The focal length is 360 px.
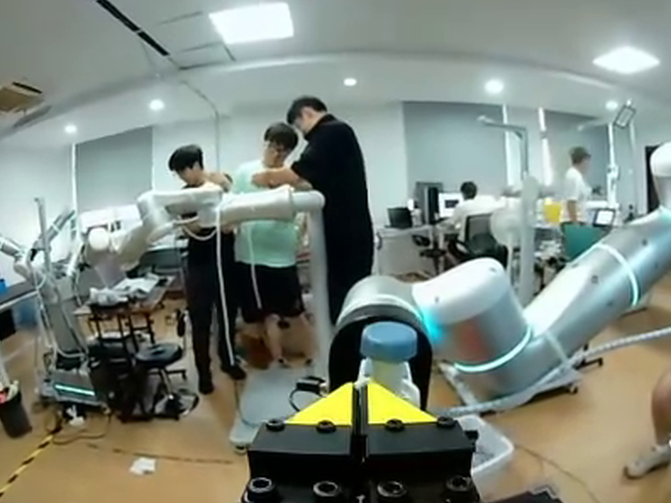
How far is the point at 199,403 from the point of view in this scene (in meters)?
2.06

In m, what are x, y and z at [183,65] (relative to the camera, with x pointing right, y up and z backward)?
(-1.510, 1.816, -2.963)

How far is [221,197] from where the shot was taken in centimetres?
156.2

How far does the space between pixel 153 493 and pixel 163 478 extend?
4.74 inches

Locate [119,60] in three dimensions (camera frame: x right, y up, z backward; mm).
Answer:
(-1959, 1699, -2456)

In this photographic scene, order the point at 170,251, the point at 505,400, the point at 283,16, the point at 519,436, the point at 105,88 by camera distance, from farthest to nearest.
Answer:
the point at 170,251 > the point at 105,88 > the point at 283,16 > the point at 519,436 > the point at 505,400

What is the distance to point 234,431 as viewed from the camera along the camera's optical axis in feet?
5.34

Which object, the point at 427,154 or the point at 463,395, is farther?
the point at 427,154

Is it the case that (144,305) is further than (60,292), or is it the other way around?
(60,292)

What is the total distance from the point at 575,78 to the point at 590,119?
236.1cm

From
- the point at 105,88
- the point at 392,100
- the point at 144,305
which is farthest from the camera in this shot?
the point at 392,100

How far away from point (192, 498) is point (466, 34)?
3871mm

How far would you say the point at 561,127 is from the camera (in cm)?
487.8

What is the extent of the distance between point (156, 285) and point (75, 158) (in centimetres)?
458.0

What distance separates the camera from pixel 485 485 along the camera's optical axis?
104.1 cm

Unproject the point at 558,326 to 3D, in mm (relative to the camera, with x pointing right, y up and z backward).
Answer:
(254, -86, -349)

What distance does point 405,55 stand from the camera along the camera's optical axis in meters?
3.15

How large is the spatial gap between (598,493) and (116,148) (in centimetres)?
643.6

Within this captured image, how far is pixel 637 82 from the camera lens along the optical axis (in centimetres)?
308.7

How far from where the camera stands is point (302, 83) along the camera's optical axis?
381.3cm

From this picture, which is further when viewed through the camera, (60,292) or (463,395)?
(60,292)

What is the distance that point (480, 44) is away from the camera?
2906mm

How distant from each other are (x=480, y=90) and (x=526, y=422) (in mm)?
4135
